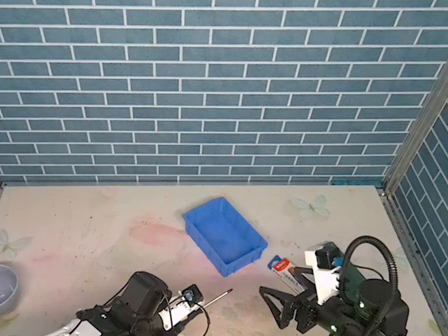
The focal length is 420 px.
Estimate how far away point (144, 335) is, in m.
0.725
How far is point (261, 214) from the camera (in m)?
1.172
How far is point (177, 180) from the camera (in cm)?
127.1
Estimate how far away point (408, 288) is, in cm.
103.0
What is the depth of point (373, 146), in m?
1.172
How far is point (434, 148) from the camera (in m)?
1.072
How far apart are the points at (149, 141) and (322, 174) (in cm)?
52.8
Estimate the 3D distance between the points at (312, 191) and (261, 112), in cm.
30.6
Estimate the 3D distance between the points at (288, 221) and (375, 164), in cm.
32.7
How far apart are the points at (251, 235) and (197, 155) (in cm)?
28.8
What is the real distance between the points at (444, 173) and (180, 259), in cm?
69.6
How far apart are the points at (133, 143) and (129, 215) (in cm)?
20.0
